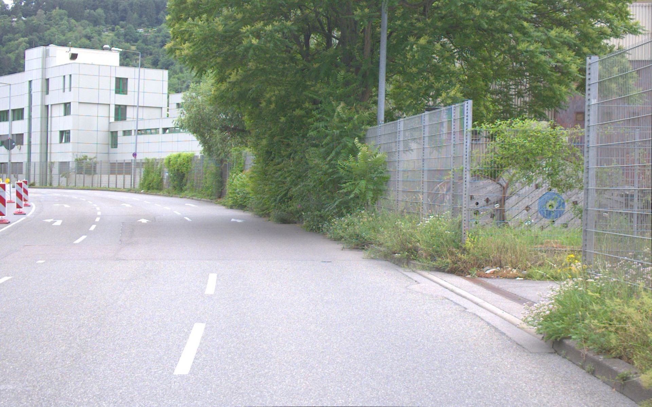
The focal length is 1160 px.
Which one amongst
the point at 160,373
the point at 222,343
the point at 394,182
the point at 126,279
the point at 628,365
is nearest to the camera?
the point at 628,365

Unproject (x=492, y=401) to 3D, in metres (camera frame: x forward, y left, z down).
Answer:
(8.08, -1.17, 1.39)

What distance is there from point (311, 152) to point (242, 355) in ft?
72.3

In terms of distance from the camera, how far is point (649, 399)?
24.5 ft

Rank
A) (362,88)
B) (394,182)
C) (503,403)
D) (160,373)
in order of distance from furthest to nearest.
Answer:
(362,88), (394,182), (160,373), (503,403)

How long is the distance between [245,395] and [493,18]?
62.2 ft

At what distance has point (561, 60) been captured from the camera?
28.8 metres

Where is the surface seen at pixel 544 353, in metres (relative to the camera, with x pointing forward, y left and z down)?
(10.20, -1.93, 1.34)

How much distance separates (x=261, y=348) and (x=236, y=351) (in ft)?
0.79

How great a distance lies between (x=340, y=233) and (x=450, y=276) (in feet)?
31.5

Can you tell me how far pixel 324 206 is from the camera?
1223 inches

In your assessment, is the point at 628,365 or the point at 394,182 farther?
the point at 394,182

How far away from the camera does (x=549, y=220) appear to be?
2105 centimetres

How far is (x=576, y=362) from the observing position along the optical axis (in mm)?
9642

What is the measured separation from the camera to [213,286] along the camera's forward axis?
16.3m

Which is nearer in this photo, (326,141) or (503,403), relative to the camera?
(503,403)

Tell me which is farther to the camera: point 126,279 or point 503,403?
point 126,279

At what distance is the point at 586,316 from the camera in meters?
9.94

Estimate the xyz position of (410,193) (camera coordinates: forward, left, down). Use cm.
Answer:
(2362, -176, -11)

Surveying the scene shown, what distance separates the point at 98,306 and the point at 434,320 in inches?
161

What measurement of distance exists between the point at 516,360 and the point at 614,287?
112cm

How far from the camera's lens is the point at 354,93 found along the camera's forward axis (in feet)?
96.0

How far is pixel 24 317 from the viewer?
12.8m
